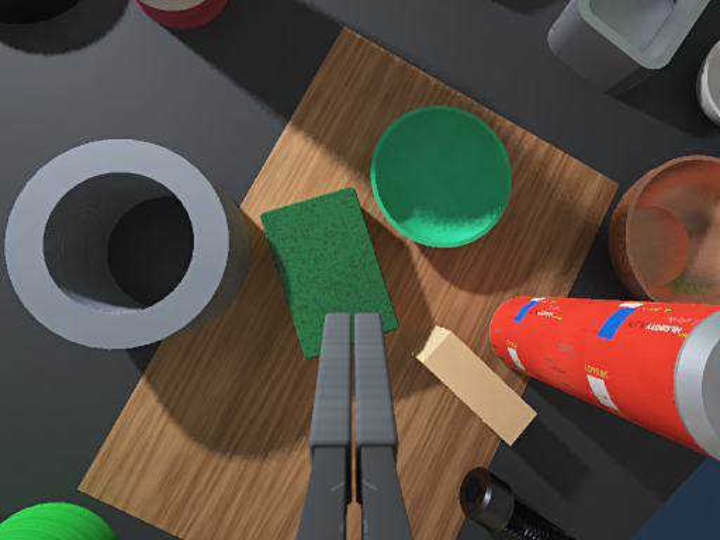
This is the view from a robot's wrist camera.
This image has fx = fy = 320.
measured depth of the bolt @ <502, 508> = 19.8 cm
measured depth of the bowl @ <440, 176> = 23.3 cm
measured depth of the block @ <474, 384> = 20.1 cm
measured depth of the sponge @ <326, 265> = 20.0 cm
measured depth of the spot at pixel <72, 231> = 18.5 cm
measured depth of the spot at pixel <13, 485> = 20.3 cm
